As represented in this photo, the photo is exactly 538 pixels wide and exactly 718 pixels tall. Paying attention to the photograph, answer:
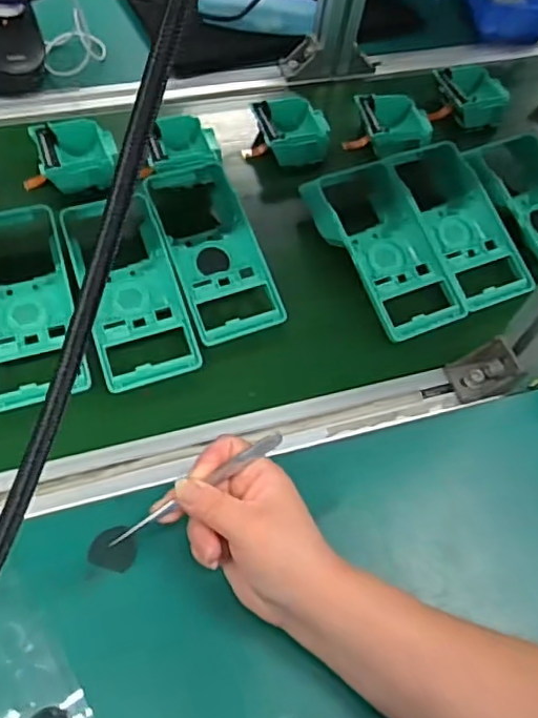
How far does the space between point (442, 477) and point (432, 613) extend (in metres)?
0.142

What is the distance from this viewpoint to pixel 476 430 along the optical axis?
0.515 meters

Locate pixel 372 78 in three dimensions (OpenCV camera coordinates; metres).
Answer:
(0.133, -0.360, 0.772)

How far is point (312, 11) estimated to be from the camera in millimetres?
726

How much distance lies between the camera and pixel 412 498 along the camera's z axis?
0.488 meters

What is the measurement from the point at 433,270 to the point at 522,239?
101mm

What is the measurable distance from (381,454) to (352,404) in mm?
46

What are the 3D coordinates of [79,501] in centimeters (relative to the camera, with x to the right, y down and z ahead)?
(-13.7, 10.2, 45.2)

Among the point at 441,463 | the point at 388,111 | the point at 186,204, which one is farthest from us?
the point at 388,111

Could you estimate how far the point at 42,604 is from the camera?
413 mm

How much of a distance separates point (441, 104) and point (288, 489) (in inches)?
22.28

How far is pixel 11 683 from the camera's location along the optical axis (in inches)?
15.41

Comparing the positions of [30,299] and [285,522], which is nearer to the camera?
[285,522]

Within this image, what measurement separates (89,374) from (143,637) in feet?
0.640

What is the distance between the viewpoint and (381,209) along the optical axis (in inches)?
24.91

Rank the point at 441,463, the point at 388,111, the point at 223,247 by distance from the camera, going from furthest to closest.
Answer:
the point at 388,111 → the point at 223,247 → the point at 441,463

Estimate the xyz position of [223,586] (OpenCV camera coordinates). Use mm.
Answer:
(-30, 144, 416)

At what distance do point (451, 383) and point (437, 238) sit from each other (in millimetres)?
156

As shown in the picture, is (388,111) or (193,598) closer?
(193,598)

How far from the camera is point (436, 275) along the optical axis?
0.580m

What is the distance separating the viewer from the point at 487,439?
0.512 m

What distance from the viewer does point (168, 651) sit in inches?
15.90

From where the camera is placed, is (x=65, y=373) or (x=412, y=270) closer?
(x=65, y=373)
